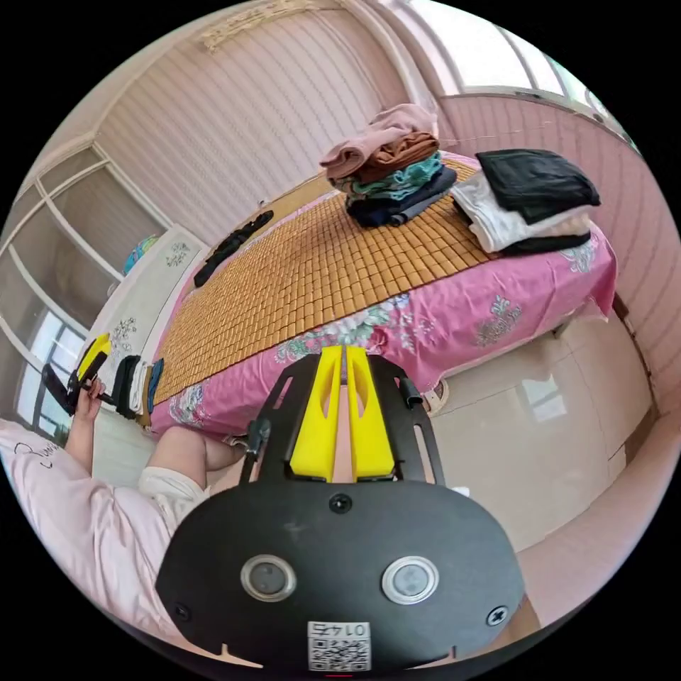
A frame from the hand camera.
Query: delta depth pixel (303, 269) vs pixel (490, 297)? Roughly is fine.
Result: It's 0.26m deeper.
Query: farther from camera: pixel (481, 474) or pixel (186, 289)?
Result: The farther one is pixel (186, 289).
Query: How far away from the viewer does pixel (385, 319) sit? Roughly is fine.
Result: That's 0.33m.
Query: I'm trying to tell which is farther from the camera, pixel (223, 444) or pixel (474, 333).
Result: Pixel (223, 444) is further.
